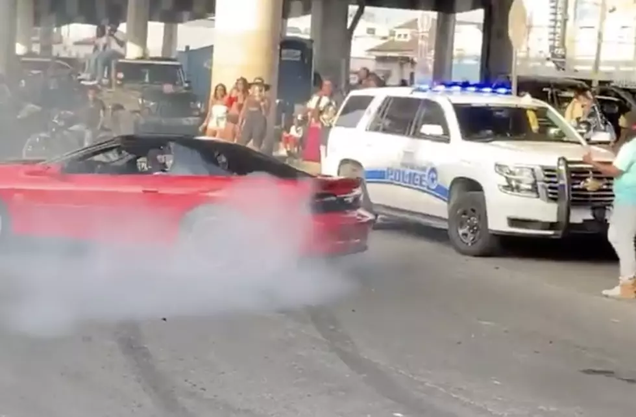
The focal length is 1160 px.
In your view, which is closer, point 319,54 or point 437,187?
point 437,187

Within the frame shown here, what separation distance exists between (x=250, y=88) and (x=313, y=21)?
25513 mm

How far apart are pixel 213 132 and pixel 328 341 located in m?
12.4

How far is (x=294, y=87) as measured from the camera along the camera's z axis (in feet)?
117

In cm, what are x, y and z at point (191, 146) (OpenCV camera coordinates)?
(-119, -59, 1098)

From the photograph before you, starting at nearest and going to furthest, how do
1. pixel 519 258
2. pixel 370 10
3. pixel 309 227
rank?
1. pixel 309 227
2. pixel 519 258
3. pixel 370 10

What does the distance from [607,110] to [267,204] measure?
40.3 feet

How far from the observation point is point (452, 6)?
48.0m

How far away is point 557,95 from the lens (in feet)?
71.1

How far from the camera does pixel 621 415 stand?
6773 millimetres

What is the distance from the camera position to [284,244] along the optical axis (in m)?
10.6

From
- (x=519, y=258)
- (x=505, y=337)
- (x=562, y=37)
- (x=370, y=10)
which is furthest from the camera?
(x=370, y=10)

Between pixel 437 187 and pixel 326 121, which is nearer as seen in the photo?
pixel 437 187

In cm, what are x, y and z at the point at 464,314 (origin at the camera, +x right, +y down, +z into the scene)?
(121, 87, 959)

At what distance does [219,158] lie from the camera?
11.0 meters

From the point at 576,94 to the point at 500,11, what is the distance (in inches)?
895

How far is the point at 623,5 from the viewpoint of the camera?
59.2 ft

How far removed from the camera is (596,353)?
8.38 m

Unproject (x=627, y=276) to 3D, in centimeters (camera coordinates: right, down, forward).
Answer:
(288, 63, 1081)

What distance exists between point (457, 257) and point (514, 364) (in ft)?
16.8

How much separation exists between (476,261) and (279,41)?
48.1ft

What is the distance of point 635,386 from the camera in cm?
750

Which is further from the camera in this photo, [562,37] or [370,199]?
[562,37]
